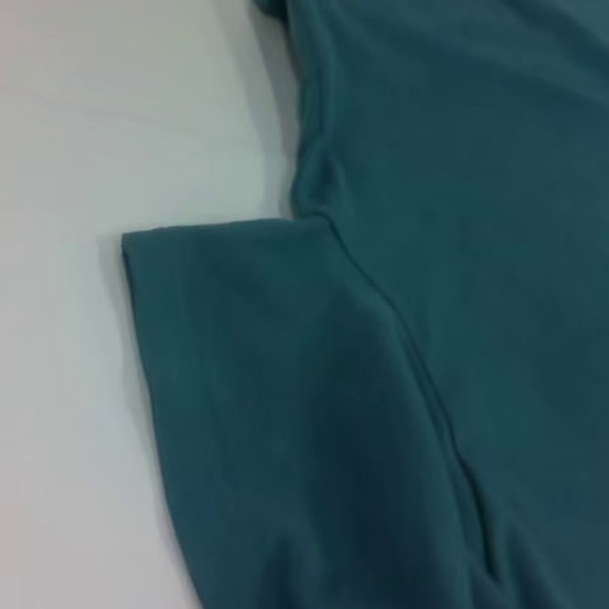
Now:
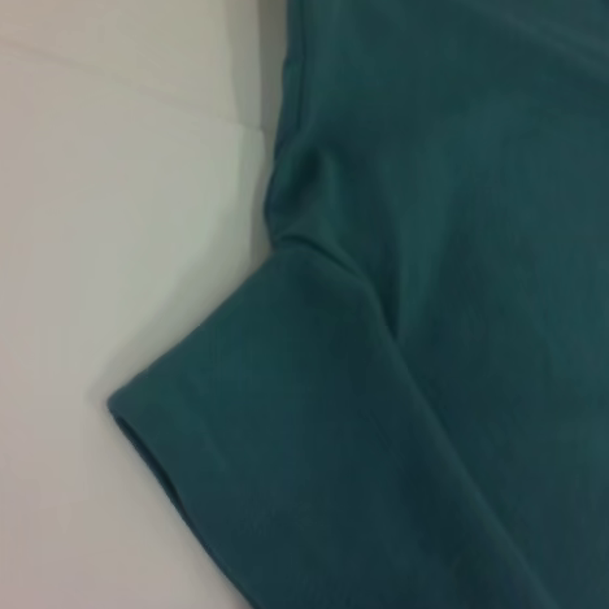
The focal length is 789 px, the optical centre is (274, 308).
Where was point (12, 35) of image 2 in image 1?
[77, 96]
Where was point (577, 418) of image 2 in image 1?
[590, 352]
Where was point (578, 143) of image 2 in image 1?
[538, 138]
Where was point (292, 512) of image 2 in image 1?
[387, 440]
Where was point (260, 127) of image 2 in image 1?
[285, 149]
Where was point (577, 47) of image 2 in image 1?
[518, 62]
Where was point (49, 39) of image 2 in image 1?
[106, 96]
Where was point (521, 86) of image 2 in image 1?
[482, 97]
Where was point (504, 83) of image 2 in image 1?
[468, 96]
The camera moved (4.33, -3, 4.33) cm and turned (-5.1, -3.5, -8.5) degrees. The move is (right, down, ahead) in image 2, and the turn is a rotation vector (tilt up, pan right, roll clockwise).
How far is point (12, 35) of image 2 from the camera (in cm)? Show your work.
Same point in image 1: (77, 96)
Lens distortion: small
Corrected for the turn = (77, 96) rotated by (5.1, 3.5, 8.5) degrees = (161, -2)
Disparity in x = 161 - 12 = 149 px
Pixels from centre = 161 - 274 = -113 px
Depth = (focal length * move right - pixels from centre * move ahead) / disparity = (789 * 4.33 - (-113) * 4.33) / 149 = (3416.37 - (-489.29)) / 149 = 3905.66 / 149 = 26.2 cm
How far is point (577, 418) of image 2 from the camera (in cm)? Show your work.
Same point in image 1: (590, 352)
Lens distortion: small
Corrected for the turn = (590, 352) rotated by (5.1, 3.5, 8.5) degrees = (641, 333)
Disparity in y = 333 - 418 = -85 px
Pixels from centre = 333 - 308 = 25 px
Depth = (focal length * move down - pixels from centre * move ahead) / disparity = (789 * (-3) - 25 * 4.33) / (-85) = (-2367 - 108.25) / (-85) = -2475.25 / (-85) = 29.1 cm
